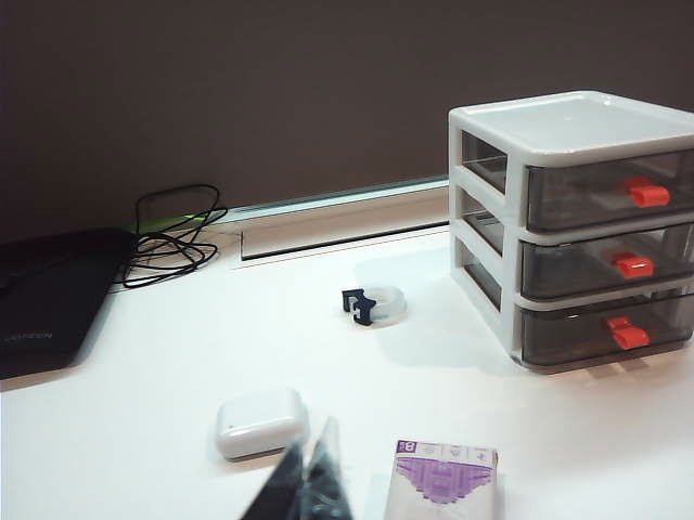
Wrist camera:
how much left or right till im lined up with the small white rounded case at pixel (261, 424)
Answer in cm. Return JSON. Count right as positive. Answer: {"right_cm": -5.0}
how far do the fingers have to go forward to get to the small white rounded case
Answer in cm. Return JSON. Answer: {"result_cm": 15.1}
